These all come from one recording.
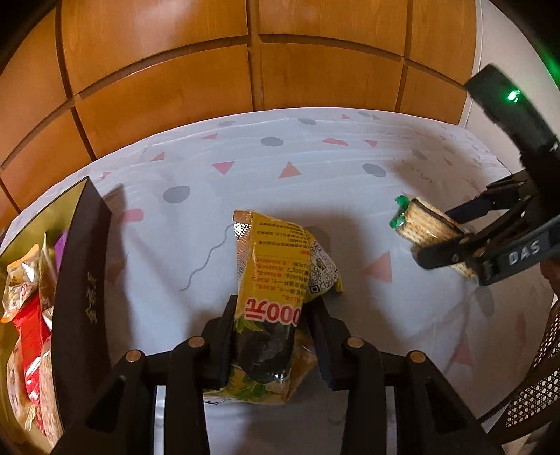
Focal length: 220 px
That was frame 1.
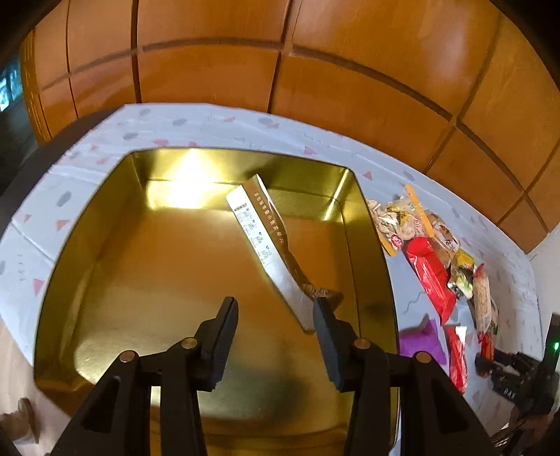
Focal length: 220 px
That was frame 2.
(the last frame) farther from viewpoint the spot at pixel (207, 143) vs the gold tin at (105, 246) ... The spot at pixel (207, 143)
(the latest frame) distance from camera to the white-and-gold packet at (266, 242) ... 19.1 centimetres
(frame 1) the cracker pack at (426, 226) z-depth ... 14.8 centimetres
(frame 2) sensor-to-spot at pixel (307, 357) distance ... 16.1 centimetres
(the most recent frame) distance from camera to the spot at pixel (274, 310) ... 18.0 centimetres
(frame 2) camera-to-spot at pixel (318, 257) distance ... 21.4 centimetres
